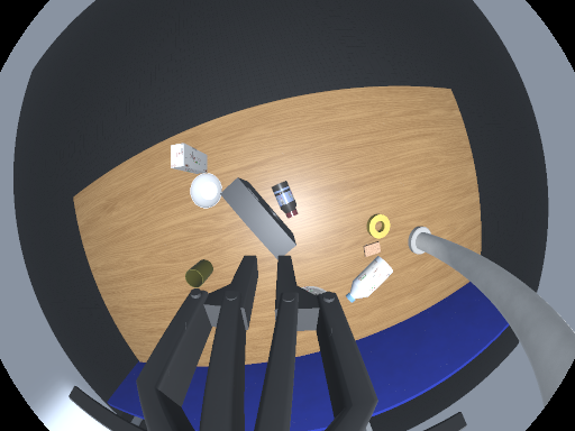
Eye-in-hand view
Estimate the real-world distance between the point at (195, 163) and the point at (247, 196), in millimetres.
~168 mm

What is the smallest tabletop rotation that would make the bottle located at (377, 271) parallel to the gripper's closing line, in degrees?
~44°

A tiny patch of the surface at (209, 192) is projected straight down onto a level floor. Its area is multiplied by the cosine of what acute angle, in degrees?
~1°

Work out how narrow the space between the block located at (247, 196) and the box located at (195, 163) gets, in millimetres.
~98 mm

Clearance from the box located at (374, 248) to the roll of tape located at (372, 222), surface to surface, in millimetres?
~13 mm

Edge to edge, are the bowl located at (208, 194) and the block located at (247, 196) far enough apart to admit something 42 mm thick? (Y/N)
N

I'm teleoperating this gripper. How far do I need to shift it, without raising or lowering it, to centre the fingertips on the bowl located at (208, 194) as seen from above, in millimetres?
~200 mm

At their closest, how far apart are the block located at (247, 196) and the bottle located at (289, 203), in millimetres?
~16 mm

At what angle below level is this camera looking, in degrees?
~84°

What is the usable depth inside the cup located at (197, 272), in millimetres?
~75 mm

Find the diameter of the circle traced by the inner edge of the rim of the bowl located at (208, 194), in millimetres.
~90 mm

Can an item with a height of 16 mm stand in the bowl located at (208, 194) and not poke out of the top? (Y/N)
Y

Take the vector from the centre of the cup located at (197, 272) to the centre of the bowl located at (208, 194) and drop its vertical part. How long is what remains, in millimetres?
~222 mm

